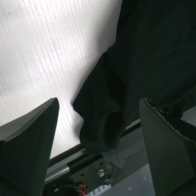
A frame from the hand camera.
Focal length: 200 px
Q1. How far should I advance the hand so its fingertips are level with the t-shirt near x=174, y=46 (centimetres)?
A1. 17.7 cm

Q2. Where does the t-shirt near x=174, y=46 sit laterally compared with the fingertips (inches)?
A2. Right by 5.1 in

